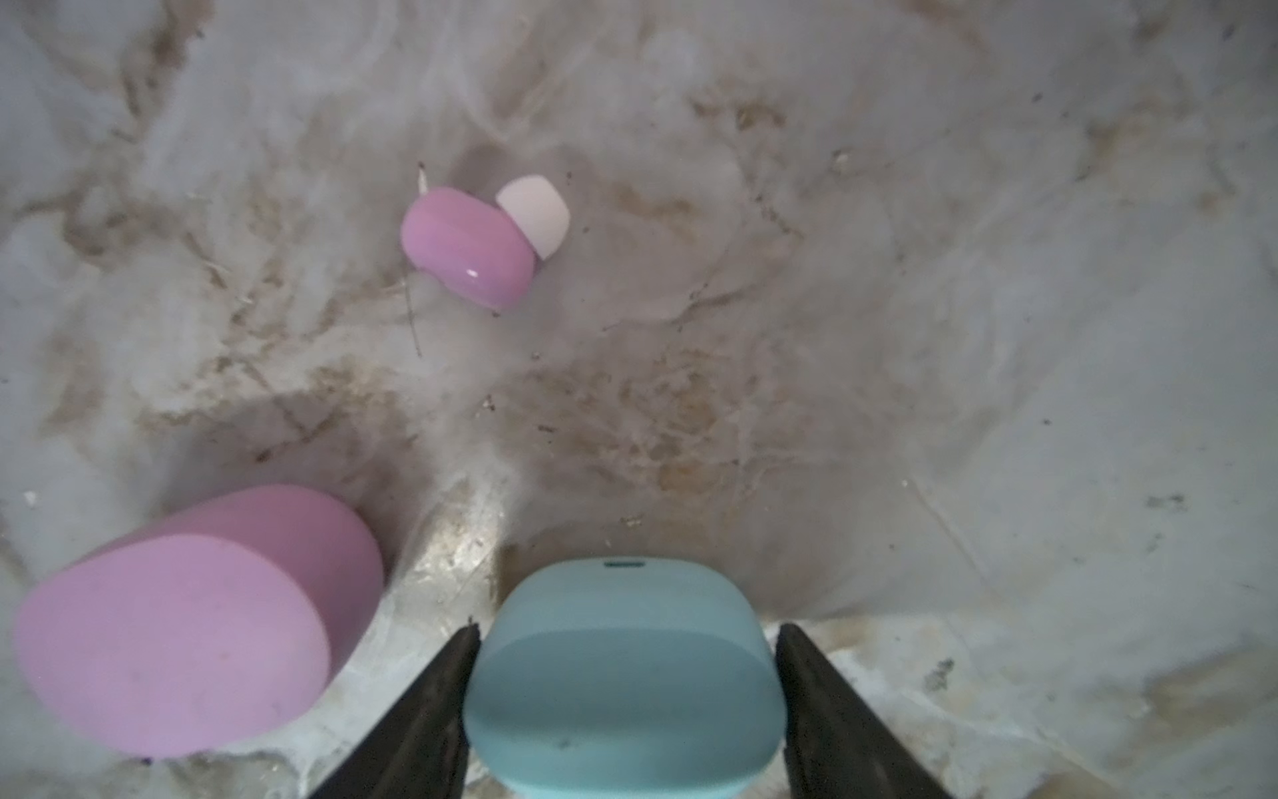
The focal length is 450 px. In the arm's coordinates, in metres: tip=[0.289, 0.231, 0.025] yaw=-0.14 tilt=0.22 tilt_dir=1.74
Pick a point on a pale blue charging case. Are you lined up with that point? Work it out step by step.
Pale blue charging case: pixel (623, 692)
Where the gripper would land: (624, 650)
Offset right in the picture ≈ 0.001 m
Offset up in the picture ≈ 0.009 m (measured parallel to the ground, though from here the point appears below the landing spot)
Picture right, in the arm's axes = (cos(yaw), sin(yaw)) = (cos(-0.14), sin(-0.14)) = (0.990, -0.140)
Picture up, in the arm's axes = (-sin(yaw), cos(yaw)) = (0.140, 0.990)
Move = offset right × picture right + offset up × picture up = 0.001 × (0.990, -0.140) + 0.009 × (0.140, 0.990) = (0.002, 0.009) m
Target = tip + move = (0.289, 0.231) + (0.002, 0.009) = (0.291, 0.240) m
Distance to move = √(0.002² + 0.009²) = 0.009 m
Lined up (within 0.02 m)? 0.009 < 0.02, so yes
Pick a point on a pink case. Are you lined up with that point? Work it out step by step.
Pink case: pixel (184, 639)
Where the gripper would land: (624, 650)
Offset right in the picture ≈ -0.074 m
Offset up in the picture ≈ 0.016 m
Picture right, in the arm's axes = (cos(yaw), sin(yaw)) = (cos(-0.14), sin(-0.14)) = (0.990, -0.140)
Picture up, in the arm's axes = (-sin(yaw), cos(yaw)) = (0.140, 0.990)
Move = offset right × picture right + offset up × picture up = -0.074 × (0.990, -0.140) + 0.016 × (0.140, 0.990) = (-0.071, 0.026) m
Target = tip + move = (0.289, 0.231) + (-0.071, 0.026) = (0.218, 0.257) m
Distance to move = √((-0.071)² + 0.026²) = 0.076 m
Lined up (within 0.02 m)? 0.076 ≥ 0.02, so no
